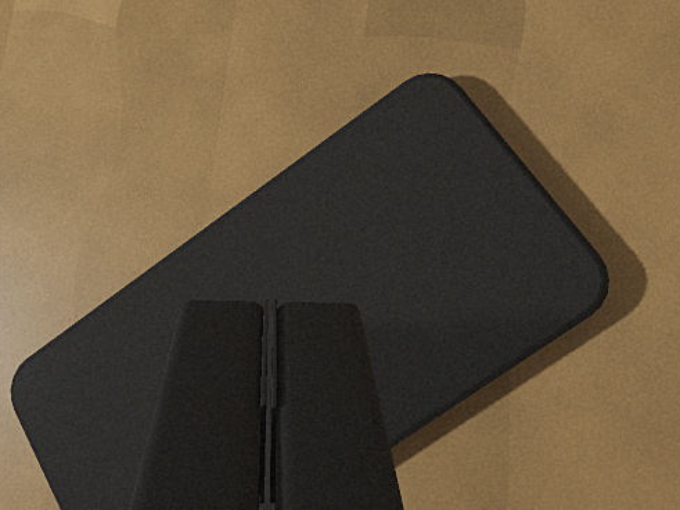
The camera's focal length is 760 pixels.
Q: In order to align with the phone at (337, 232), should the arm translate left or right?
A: right
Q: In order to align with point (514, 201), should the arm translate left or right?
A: right
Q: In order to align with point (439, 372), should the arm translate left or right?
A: right
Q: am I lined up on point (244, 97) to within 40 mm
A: yes
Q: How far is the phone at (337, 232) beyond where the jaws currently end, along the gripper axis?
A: approximately 7.3 cm
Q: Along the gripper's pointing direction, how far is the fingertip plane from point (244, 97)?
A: approximately 10.7 cm
